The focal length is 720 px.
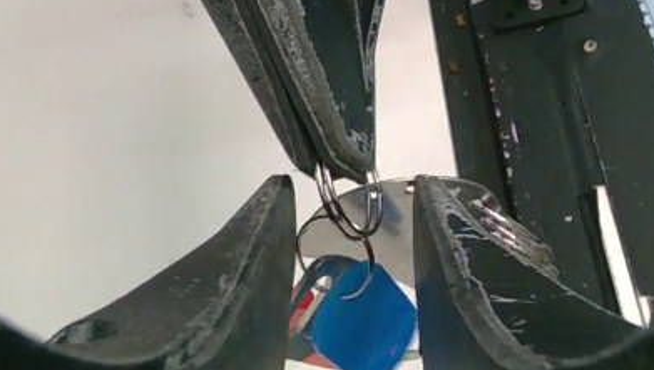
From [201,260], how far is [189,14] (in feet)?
1.876

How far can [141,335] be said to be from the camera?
0.074 meters

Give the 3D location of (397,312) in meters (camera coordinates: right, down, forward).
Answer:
(0.016, 0.028, 0.166)

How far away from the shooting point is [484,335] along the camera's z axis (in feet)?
0.241

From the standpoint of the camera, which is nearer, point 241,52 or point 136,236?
point 241,52

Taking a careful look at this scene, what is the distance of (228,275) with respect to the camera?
0.311 feet

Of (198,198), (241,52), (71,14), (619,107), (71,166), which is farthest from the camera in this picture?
(71,14)

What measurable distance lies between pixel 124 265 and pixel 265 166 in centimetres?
12.8

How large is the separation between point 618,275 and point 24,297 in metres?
0.432

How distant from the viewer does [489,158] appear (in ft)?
1.639

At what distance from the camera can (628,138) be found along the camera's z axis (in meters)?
0.466

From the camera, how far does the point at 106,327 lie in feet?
0.256

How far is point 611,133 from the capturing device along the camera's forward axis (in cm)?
47.1

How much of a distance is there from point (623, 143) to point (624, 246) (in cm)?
7.1

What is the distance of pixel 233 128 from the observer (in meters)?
0.576

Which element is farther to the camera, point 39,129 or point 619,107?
point 39,129

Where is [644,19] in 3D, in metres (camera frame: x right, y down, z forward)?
(0.228, -0.118, 0.493)

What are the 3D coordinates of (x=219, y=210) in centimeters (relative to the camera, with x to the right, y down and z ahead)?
(-8.0, 1.7, 55.0)

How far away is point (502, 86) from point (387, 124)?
0.089m

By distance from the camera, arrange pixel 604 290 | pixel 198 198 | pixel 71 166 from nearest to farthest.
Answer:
pixel 604 290 → pixel 198 198 → pixel 71 166

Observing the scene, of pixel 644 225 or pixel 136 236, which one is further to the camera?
pixel 136 236

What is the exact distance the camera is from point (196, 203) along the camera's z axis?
55.8 centimetres

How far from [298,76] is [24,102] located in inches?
23.42
